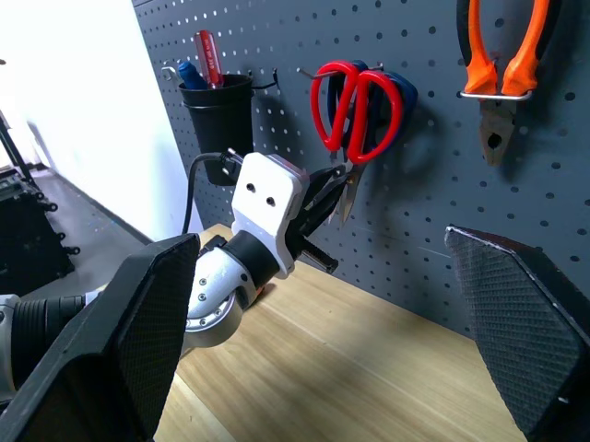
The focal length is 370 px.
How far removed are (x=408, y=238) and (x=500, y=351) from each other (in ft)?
1.115

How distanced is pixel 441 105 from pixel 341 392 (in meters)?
0.296

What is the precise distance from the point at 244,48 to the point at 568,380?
0.464 m

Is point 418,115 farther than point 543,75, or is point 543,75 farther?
point 418,115

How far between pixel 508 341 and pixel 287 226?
21.5 cm

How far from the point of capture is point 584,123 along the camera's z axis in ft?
0.786

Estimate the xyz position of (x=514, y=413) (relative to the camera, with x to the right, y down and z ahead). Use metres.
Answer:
(0.047, 0.041, 0.075)

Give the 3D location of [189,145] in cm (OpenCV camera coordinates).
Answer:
(-18.9, -13.9, 68.7)

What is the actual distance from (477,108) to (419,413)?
28.0cm

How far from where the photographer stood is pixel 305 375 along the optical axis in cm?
40.5

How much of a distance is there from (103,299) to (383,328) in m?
0.419

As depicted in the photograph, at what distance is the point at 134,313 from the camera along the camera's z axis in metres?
0.064

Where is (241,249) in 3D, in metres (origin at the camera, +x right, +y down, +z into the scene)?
(-0.039, 0.024, 0.294)

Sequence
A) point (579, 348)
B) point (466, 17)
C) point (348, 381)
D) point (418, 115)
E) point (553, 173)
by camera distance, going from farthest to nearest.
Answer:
point (348, 381), point (418, 115), point (553, 173), point (466, 17), point (579, 348)

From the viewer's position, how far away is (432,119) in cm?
31.6

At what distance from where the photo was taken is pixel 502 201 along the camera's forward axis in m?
0.307

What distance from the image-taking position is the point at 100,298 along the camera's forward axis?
6.6 centimetres

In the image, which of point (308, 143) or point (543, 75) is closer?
point (543, 75)

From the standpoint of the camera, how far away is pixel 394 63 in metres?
0.317

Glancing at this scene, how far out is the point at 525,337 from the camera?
0.231ft

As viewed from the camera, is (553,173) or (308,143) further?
(308,143)

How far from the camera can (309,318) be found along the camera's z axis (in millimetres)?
479

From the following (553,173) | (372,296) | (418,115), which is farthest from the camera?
(372,296)
